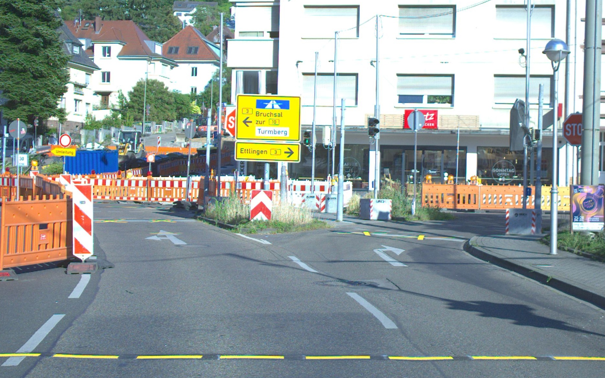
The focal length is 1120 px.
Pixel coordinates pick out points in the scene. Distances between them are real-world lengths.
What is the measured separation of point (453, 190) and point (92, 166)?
23.0 m

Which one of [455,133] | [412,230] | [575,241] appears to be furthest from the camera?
[455,133]

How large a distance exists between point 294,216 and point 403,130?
66.6 feet

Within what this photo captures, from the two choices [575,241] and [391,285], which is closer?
[391,285]

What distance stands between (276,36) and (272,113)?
2231 centimetres

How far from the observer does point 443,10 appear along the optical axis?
160 ft

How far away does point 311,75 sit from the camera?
49.6 meters

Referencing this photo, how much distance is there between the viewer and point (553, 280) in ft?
51.8

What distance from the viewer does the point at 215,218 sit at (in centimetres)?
3117

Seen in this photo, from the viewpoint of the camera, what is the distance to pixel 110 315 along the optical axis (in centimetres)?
1158

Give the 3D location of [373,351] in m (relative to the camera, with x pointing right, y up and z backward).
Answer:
(0.60, -1.37, -9.48)

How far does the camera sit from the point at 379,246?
22.4m

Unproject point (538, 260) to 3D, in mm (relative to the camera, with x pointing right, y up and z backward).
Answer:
(3921, -1177, -18608)

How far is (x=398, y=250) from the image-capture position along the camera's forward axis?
69.7 feet

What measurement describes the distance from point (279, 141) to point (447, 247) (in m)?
7.87

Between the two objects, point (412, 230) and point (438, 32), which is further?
point (438, 32)

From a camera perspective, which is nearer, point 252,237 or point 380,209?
point 252,237

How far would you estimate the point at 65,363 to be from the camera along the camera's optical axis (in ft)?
28.5

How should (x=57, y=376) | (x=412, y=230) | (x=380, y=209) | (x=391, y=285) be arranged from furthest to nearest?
(x=380, y=209) > (x=412, y=230) > (x=391, y=285) > (x=57, y=376)

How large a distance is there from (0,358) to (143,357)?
3.72ft

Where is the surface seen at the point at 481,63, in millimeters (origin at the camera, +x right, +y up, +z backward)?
(7716, 5393, -48170)

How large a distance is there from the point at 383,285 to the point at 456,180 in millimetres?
34316

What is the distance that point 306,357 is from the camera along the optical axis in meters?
9.18
